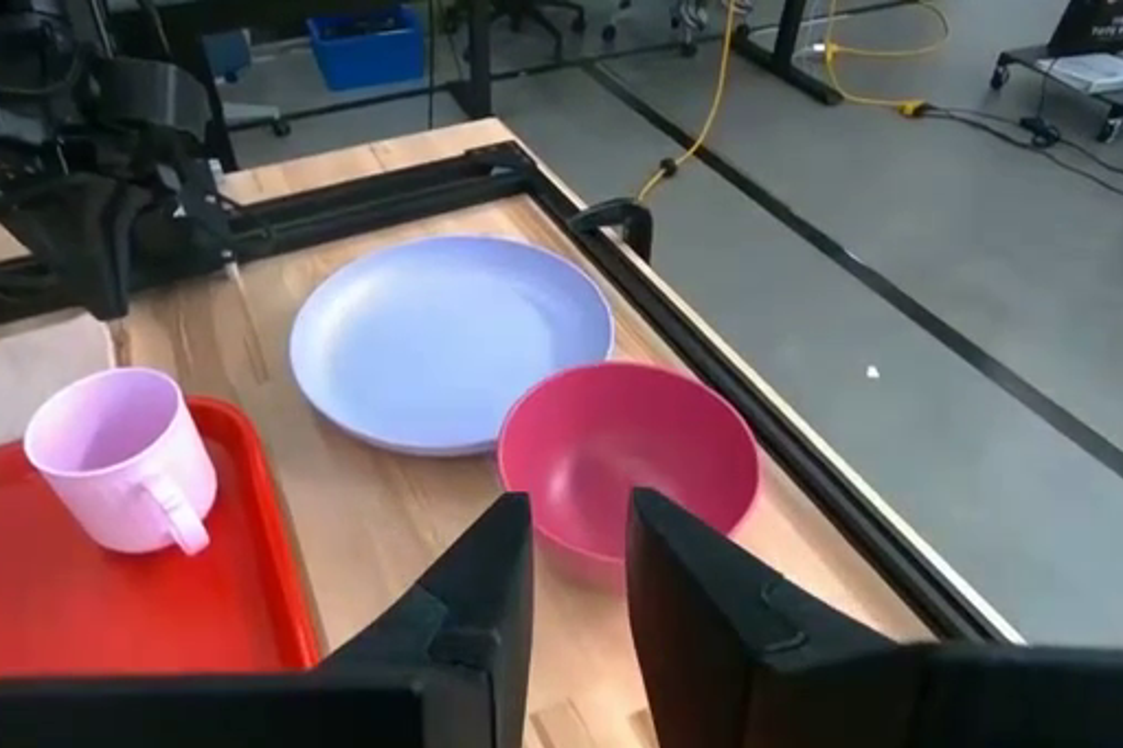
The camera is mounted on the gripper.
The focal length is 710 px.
Query: Determine the length of the pink cup. (in inches)
Result: approximately 4.5 inches
Query: Between the dark pink bowl and the plate at <457, 316>, which is at greater depth?
Result: the plate
